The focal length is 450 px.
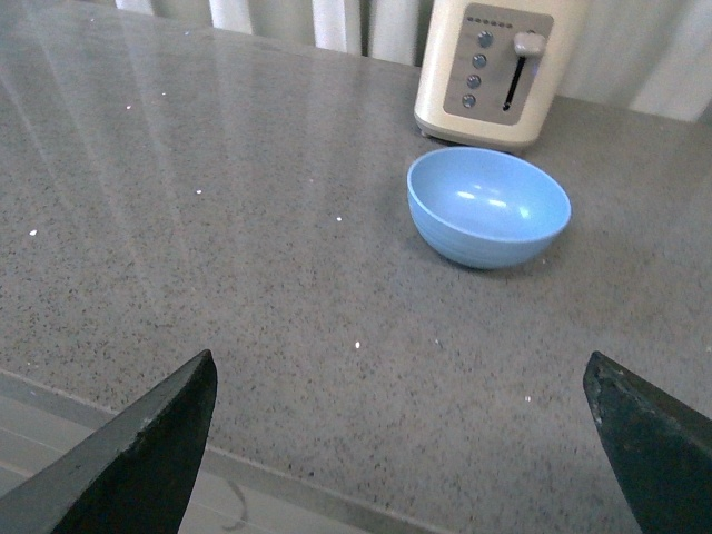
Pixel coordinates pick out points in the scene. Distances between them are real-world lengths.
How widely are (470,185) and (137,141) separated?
1.115ft

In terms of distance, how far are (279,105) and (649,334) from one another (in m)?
0.46

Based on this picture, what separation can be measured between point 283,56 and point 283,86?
106 millimetres

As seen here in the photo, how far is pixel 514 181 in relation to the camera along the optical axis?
1.344 ft

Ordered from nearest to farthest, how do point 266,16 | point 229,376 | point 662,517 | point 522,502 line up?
point 662,517 → point 522,502 → point 229,376 → point 266,16

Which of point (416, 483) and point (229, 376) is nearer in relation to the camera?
point (416, 483)

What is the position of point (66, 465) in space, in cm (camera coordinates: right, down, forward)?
(-4.3, 2.8, 6.5)

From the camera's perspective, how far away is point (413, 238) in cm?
39.1

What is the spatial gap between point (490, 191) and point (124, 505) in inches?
15.93

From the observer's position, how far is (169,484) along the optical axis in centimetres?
7.9

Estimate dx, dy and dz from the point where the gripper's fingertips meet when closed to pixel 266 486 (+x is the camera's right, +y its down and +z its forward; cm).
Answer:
(-5.6, 9.1, 13.1)

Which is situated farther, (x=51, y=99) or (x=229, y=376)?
(x=51, y=99)

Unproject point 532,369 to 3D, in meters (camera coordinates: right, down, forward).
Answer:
(0.122, 0.066, 0.305)

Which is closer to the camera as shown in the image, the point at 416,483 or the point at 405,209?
the point at 416,483

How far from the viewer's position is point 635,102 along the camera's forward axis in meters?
0.65

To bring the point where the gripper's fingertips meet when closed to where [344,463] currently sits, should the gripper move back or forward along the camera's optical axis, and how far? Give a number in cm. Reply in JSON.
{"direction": "forward", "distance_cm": 14.5}

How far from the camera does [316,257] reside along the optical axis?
36.0 cm

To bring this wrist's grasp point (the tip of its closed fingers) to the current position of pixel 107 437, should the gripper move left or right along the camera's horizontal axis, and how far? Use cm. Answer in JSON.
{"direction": "left", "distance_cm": 4.9}

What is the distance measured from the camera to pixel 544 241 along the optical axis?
0.32 metres

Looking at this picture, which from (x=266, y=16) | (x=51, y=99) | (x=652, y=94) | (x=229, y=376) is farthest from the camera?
(x=266, y=16)

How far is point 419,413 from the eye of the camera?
0.27 m

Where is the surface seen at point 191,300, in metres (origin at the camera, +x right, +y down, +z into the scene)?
(-0.116, 0.019, 0.314)

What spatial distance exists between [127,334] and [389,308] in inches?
7.09

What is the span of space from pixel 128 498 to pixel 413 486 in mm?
204

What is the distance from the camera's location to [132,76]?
56.7 cm

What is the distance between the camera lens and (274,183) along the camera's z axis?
428 mm

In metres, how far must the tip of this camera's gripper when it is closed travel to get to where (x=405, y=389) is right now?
0.19
